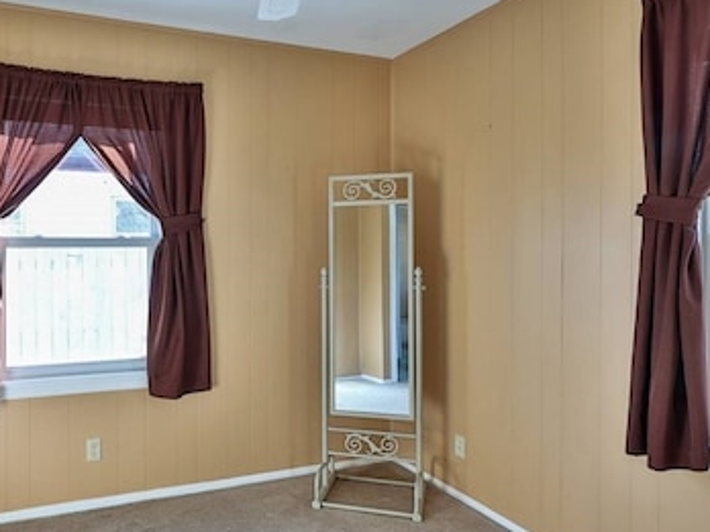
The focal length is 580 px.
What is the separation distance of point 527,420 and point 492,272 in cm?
72

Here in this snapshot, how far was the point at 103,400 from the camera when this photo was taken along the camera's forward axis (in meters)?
2.90

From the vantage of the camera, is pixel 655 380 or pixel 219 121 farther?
pixel 219 121

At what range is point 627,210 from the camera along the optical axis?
2366mm

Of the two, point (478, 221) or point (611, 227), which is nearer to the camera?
point (611, 227)

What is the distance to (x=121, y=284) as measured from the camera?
118 inches

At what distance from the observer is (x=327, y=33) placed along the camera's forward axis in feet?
10.6

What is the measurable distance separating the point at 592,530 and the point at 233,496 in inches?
68.3

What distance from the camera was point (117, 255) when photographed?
9.77 feet

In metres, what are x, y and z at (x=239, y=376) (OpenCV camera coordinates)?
(-0.68, 0.63, 3.27)

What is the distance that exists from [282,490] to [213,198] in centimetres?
168

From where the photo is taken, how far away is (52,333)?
2.82 metres

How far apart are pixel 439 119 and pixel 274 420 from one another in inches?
77.9

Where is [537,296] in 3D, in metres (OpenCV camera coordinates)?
(0.80, 0.14, 2.77)

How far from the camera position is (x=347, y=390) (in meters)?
3.26

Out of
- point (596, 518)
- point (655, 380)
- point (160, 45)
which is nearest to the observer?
point (655, 380)

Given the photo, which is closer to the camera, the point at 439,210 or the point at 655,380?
the point at 655,380

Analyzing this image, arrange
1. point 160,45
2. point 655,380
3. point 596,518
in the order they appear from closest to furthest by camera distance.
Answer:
point 655,380 → point 596,518 → point 160,45

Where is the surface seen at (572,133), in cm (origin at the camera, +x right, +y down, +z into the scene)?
(89, -56, 257)

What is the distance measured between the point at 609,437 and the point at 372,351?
122 cm

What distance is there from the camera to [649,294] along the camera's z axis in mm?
2163

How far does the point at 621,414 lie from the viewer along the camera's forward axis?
2.41 meters

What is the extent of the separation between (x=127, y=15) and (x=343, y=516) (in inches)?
109
